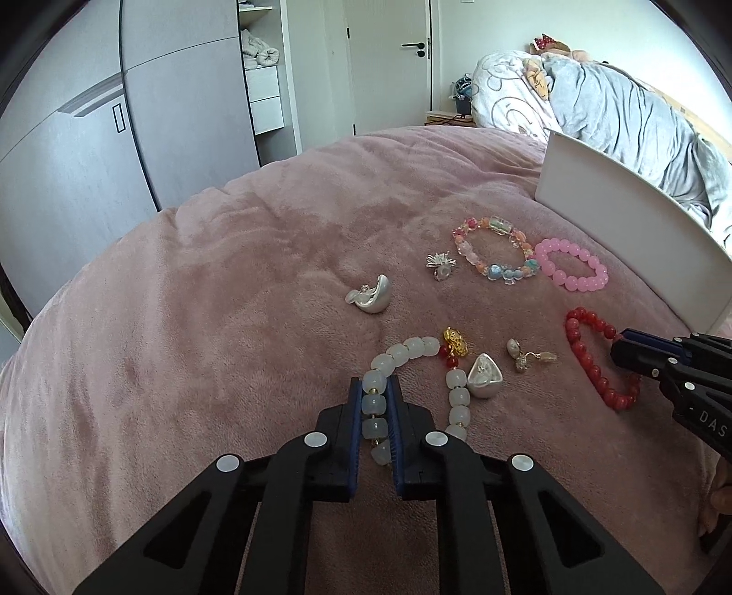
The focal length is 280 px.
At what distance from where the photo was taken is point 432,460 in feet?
0.230

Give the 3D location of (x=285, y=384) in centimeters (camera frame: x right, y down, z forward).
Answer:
(-3.9, 3.2, 12.6)

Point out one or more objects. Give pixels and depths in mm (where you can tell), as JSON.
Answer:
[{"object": "printed pillow", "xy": [508, 87]}, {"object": "pink plush blanket", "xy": [228, 293], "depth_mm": 165}, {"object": "white interior door", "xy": [389, 60]}, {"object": "rumpled grey duvet", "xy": [631, 119]}, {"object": "grey built-in wardrobe", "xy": [114, 137]}]

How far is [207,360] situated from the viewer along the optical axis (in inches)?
5.26

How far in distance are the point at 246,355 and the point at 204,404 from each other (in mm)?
35

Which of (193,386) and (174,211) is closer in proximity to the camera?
(193,386)

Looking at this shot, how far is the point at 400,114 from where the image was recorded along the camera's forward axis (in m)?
1.683

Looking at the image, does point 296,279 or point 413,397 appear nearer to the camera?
point 413,397

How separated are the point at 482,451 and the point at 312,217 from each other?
0.699 ft

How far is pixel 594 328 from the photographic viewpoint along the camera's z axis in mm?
151

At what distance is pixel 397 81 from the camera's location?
149.5cm

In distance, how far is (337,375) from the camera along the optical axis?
130 millimetres

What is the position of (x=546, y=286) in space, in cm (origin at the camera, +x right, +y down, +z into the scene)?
(13.0, -2.1, 17.7)

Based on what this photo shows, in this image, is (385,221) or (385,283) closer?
(385,283)

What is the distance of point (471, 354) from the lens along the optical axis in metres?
0.144

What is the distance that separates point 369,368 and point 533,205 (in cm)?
27.4

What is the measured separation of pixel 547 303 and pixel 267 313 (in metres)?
0.184

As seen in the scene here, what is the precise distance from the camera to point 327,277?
0.183 metres
